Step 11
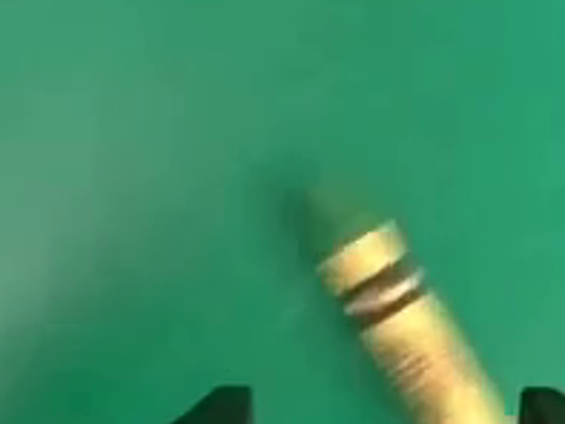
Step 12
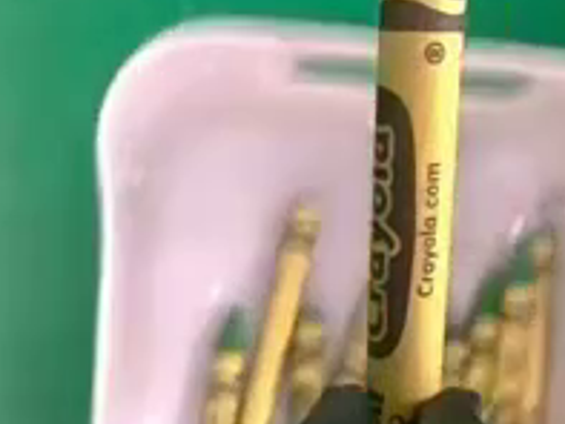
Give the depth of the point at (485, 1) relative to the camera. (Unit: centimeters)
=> I'd estimate 28.4 cm.
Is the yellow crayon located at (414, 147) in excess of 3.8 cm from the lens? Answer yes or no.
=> yes
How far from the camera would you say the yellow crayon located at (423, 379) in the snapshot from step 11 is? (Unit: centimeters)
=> 13.9 cm, roughly.
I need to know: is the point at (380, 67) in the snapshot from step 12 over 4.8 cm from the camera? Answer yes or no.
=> yes
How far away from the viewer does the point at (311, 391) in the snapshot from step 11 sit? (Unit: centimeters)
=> 13.5 cm from the camera.
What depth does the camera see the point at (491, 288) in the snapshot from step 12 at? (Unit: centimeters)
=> That's 27.3 cm.
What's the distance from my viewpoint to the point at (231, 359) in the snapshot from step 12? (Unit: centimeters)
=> Its depth is about 25.8 cm.
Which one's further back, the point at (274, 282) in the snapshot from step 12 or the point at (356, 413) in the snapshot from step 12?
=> The point at (274, 282) in the snapshot from step 12 is further away.
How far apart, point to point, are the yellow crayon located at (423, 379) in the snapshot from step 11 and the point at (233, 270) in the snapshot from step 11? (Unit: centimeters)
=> They're about 3.3 cm apart.
